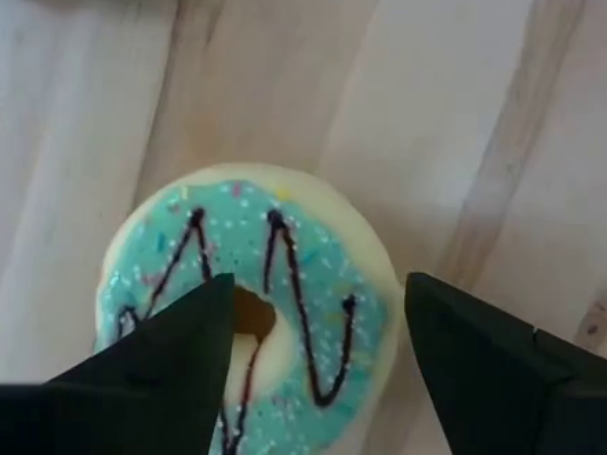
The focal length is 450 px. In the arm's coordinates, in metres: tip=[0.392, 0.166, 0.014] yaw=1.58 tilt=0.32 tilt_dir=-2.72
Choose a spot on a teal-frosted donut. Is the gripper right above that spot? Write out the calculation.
Teal-frosted donut: pixel (218, 228)
Going straight down, the gripper lands at: (323, 288)
Error right in the image ≈ -0.025 m
Error up in the image ≈ 0.015 m
Image right, in the arm's axes = (cos(yaw), sin(yaw)) = (cos(1.58), sin(1.58)) = (-0.009, 1.000)
Image up, in the arm's axes = (-sin(yaw), cos(yaw)) = (-1.000, -0.009)
Move = error right * image right + error up * image up = -0.025 * (-0.009, 1.000) + 0.015 * (-1.000, -0.009) = (-0.015, -0.025) m
Goal = tip + move = (0.392, 0.166) + (-0.015, -0.025) = (0.377, 0.141) m
Distance to move = sqrt((-0.015)^2 + (-0.025)^2) = 0.029 m
Lined up (within 0.02 m)? 0.029 >= 0.02, so no
